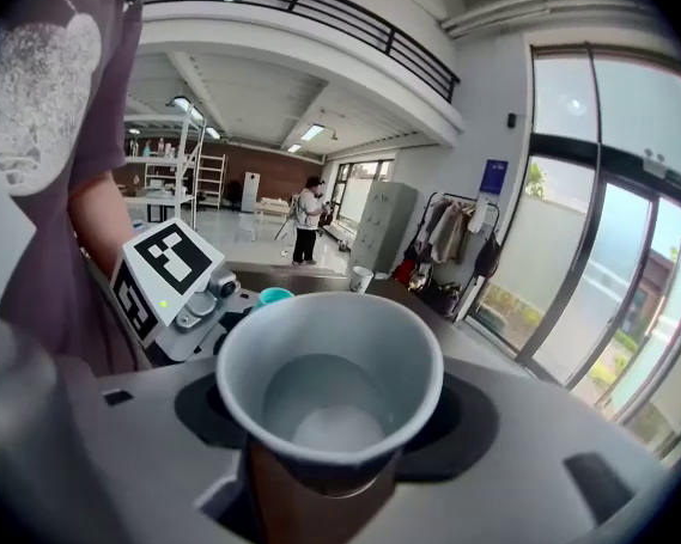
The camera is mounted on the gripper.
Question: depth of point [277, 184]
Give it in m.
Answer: That's 6.070 m.

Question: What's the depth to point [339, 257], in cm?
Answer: Depth: 425.7 cm.

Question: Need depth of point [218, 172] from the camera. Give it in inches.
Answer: Approximately 207.9 in.

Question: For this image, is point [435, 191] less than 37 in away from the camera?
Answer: No

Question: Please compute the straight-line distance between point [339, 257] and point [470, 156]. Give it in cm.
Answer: Approximately 324.0 cm.

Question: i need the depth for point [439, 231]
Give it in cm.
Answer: Point [439, 231] sits about 201.5 cm away.

